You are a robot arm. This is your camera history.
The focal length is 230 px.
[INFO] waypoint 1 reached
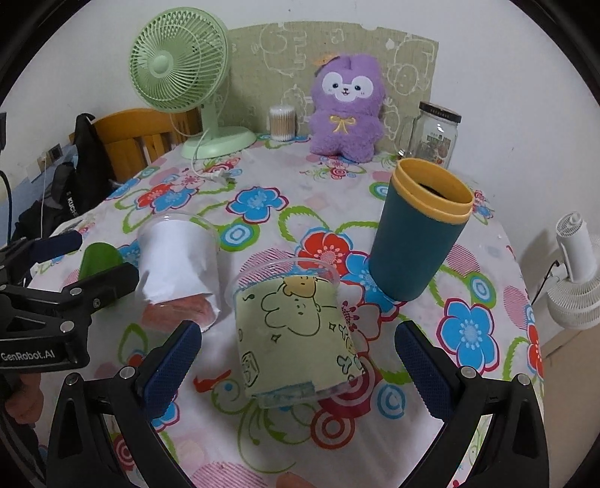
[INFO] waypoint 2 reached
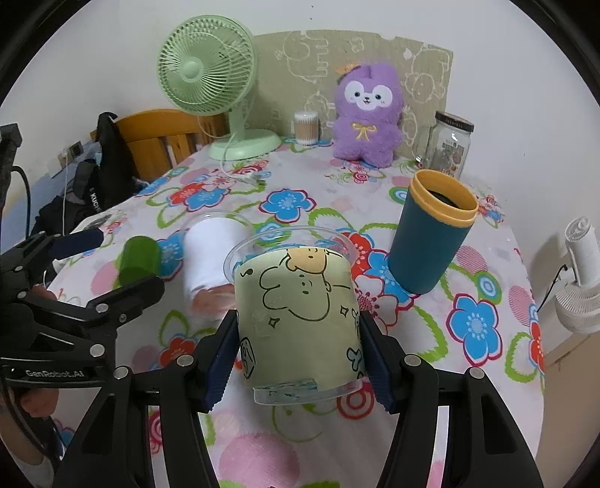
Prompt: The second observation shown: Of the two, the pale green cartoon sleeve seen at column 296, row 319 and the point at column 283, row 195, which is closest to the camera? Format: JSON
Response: {"value": "pale green cartoon sleeve seen at column 296, row 319"}

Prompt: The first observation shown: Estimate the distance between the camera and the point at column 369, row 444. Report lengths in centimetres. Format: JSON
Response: {"value_cm": 11.1}

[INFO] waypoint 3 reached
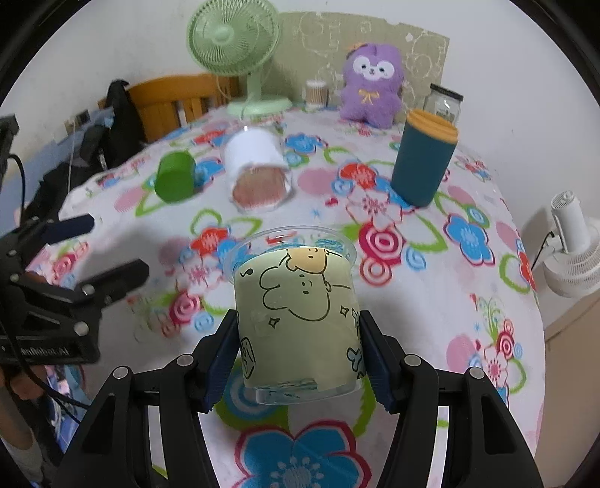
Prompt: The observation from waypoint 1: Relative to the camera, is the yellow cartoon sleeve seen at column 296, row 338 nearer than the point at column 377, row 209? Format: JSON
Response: {"value": true}

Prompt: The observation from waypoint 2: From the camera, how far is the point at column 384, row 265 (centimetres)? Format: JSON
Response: {"value_cm": 24.0}

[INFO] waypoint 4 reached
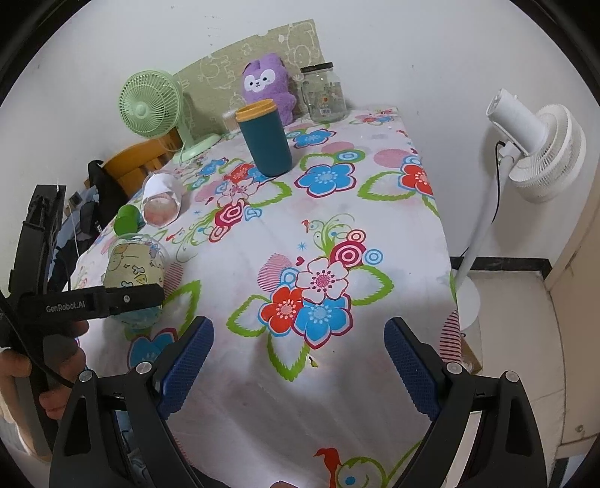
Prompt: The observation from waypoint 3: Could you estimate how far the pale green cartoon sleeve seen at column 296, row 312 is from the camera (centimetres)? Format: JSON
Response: {"value_cm": 8.5}

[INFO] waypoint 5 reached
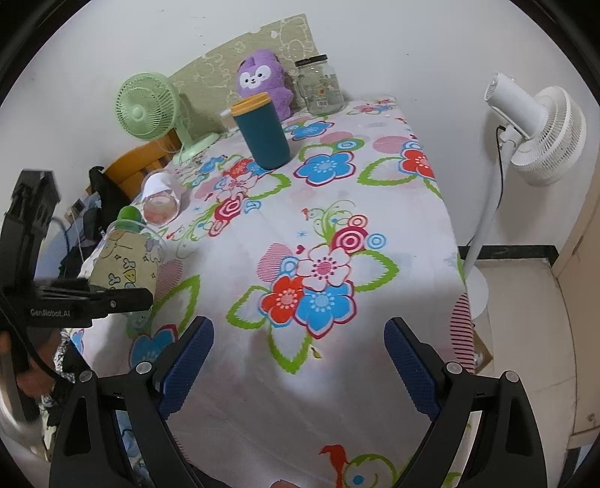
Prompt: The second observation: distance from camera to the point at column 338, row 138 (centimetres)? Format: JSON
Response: {"value_cm": 40.7}

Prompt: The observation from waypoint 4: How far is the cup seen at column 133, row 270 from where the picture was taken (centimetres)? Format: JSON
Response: {"value_cm": 17.4}

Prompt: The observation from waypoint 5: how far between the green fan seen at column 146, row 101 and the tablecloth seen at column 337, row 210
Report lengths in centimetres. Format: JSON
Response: {"value_cm": 59.2}

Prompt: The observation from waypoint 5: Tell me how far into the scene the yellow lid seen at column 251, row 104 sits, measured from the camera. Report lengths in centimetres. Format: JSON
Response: {"value_cm": 24.3}

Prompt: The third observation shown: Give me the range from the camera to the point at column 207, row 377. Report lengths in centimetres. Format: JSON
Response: {"value_cm": 6.8}

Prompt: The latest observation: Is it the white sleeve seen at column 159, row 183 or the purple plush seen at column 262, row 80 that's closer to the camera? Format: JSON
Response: {"value": "white sleeve"}

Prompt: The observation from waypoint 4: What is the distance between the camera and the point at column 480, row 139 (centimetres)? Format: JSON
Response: {"value_cm": 45.5}

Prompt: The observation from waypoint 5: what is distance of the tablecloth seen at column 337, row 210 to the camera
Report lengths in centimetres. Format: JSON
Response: {"value_cm": 21.0}

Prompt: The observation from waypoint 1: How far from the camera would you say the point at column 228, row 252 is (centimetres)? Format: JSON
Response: {"value_cm": 23.0}

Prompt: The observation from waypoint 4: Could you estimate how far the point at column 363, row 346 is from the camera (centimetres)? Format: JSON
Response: {"value_cm": 13.6}

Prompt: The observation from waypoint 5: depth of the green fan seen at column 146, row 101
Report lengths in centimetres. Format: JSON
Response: {"value_cm": 39.9}

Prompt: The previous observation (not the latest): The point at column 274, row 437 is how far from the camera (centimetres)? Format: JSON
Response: {"value_cm": 10.8}

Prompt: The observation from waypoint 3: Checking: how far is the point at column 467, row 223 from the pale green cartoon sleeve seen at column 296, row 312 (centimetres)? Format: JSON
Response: {"value_cm": 28.1}

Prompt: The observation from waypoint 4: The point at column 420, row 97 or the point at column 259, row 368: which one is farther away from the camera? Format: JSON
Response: {"value": "point at column 420, row 97"}

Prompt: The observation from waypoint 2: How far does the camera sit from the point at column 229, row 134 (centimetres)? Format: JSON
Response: {"value_cm": 51.7}

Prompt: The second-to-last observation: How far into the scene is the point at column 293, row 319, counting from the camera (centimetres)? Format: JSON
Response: {"value_cm": 16.3}

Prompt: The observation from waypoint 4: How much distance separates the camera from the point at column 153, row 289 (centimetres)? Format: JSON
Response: {"value_cm": 15.9}

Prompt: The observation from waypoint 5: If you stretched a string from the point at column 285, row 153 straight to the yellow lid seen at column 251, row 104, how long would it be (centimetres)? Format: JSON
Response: {"value_cm": 9.0}

